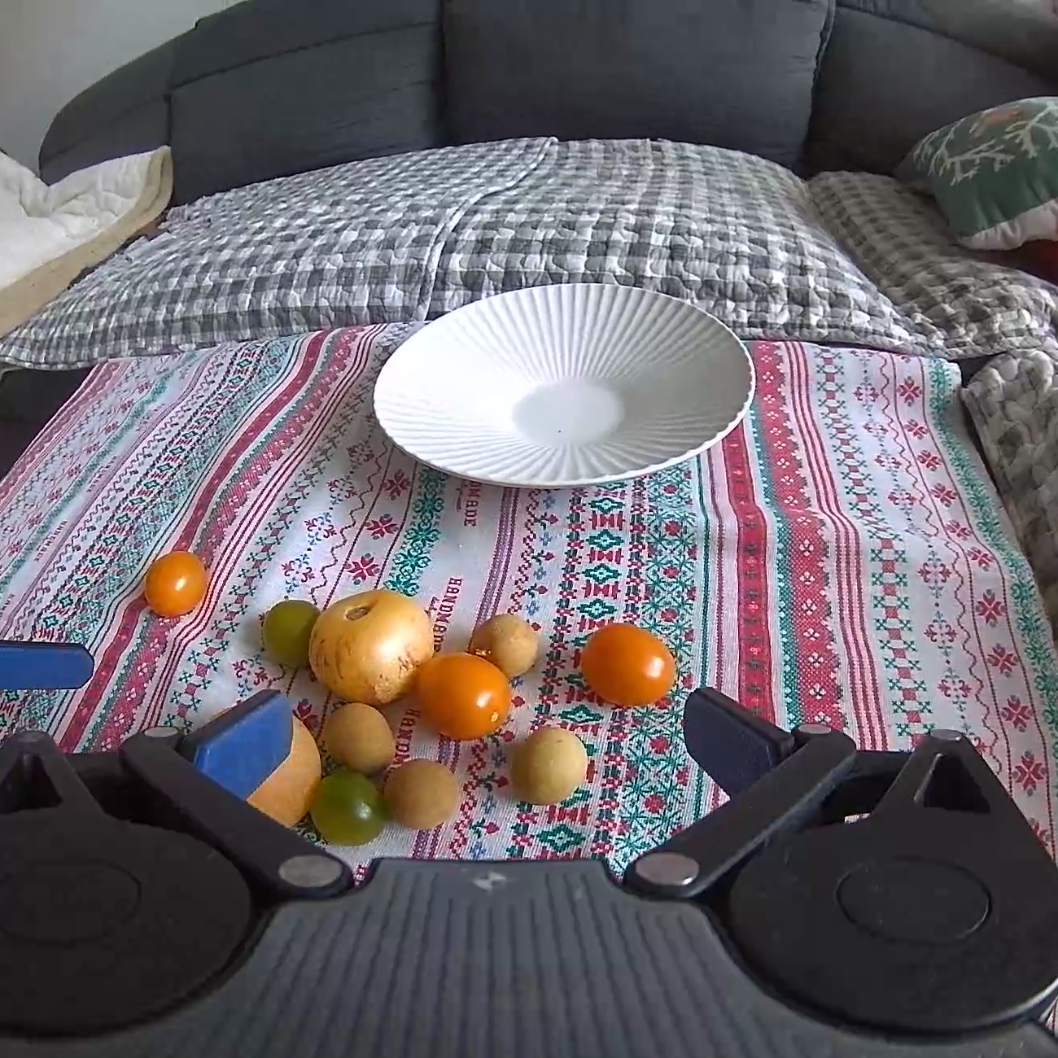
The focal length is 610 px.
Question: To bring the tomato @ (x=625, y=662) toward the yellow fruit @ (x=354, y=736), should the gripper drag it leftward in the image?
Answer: Yes

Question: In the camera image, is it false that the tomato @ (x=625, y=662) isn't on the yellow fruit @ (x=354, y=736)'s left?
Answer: No

